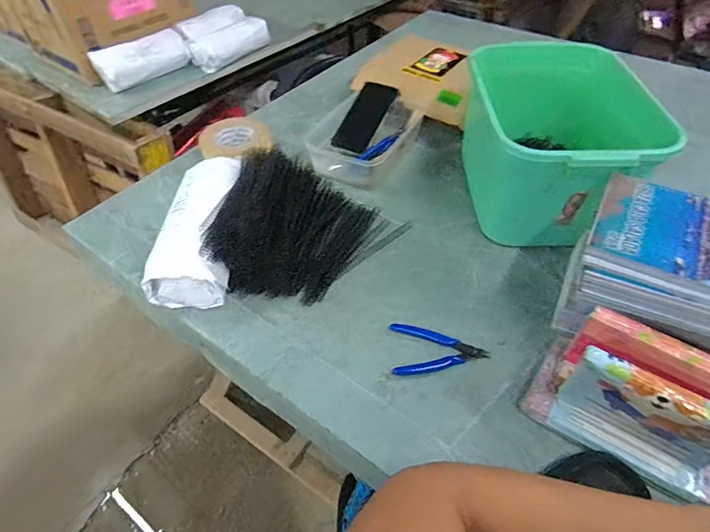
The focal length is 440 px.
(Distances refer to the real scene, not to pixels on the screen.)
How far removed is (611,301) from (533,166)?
21.7 cm

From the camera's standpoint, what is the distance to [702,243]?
1.551ft

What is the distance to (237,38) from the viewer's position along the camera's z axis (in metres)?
1.377

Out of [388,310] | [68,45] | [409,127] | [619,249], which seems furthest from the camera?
[68,45]

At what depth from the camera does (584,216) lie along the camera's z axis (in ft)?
1.997

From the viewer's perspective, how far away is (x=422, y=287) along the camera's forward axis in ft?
2.107

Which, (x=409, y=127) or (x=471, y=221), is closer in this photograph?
(x=471, y=221)

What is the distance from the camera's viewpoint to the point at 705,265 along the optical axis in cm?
45.7

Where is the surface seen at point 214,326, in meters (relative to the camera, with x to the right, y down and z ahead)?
(-0.194, 0.083, 0.600)

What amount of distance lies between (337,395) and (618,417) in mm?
314

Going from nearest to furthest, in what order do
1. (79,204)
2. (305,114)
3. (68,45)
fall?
(305,114)
(68,45)
(79,204)

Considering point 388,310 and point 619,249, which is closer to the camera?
point 619,249

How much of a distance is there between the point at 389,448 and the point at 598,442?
0.229m

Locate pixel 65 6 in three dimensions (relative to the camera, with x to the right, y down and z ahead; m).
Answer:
(-0.785, -0.704, 1.179)

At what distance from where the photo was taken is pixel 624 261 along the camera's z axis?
1.528 ft

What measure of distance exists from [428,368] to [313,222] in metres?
0.279

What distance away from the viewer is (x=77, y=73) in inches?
51.45

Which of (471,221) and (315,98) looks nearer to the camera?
(471,221)

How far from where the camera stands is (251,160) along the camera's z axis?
2.253 feet

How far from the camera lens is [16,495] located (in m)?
1.540

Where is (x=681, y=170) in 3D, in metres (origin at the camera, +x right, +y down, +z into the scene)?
(0.737, -0.215, 0.983)

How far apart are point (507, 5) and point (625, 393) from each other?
8.073ft

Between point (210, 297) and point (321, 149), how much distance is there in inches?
14.71
